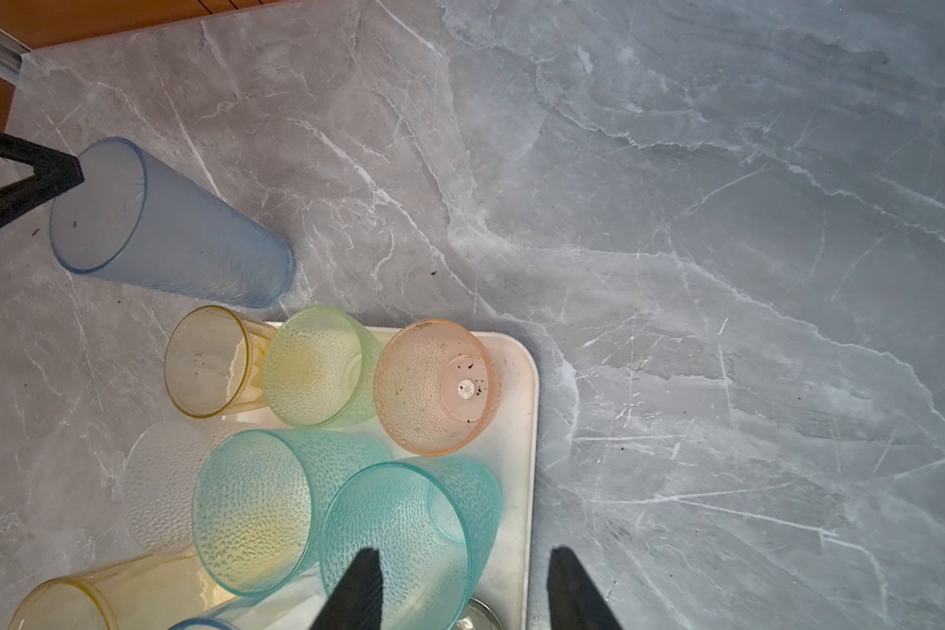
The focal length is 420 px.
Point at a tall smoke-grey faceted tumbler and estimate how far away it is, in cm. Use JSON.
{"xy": [141, 228], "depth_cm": 24.3}
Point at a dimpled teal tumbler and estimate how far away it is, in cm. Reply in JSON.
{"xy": [384, 512], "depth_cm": 20.1}
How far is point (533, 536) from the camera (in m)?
0.291
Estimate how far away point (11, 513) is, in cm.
43.6
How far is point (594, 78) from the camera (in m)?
0.329
